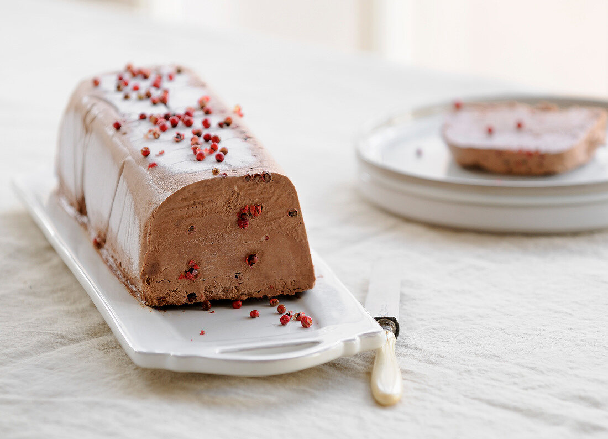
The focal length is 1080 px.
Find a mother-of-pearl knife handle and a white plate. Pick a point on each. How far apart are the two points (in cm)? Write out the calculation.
Mother-of-pearl knife handle: pixel (387, 374), depth ≈ 56.3 cm
White plate: pixel (223, 324), depth ≈ 60.1 cm
Difference in the image plane ≈ 9.1 cm
Depth difference = 60.1 - 56.3 = 3.8 cm
Straight-line distance = sqrt(difference in the image plane^2 + depth difference^2) = sqrt(9.1^2 + 3.8^2) = 9.9 cm
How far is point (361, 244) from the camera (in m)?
0.740
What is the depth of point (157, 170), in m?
0.632
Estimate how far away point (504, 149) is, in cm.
76.8
